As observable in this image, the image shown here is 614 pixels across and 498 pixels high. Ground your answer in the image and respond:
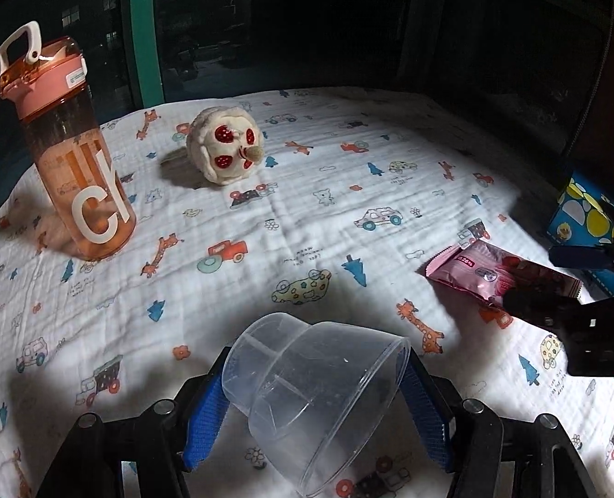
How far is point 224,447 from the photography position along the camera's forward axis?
0.13 meters

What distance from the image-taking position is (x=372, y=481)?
120mm

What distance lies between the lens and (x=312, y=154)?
1.191 feet

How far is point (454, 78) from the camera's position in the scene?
0.56 meters

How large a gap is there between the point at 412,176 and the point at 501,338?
230 millimetres

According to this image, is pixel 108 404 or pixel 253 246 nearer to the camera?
pixel 108 404

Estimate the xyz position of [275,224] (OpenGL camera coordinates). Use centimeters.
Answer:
(-2.9, 2.3, -26.5)

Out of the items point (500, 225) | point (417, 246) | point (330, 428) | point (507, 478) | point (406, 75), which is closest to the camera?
point (330, 428)

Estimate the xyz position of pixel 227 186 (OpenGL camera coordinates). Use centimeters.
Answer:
(-9.0, 7.2, -30.8)

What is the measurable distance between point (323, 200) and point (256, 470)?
9.80 inches

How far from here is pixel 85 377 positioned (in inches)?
5.95

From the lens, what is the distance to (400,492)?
11.4 cm

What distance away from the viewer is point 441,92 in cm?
60.9

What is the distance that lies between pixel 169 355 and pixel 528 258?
14.31 inches

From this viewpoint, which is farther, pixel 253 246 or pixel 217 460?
pixel 253 246

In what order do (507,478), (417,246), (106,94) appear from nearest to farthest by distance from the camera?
1. (507,478)
2. (417,246)
3. (106,94)

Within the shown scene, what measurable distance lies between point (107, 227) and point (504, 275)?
35.0 centimetres

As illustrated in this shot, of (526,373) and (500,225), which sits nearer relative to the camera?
(526,373)

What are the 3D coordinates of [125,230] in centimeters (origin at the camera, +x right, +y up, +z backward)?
(-17.9, 2.3, -24.0)

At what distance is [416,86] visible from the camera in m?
0.64

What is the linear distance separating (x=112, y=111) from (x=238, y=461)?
0.48 m

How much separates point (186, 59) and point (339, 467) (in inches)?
21.14

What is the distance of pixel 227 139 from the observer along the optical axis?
0.27 meters
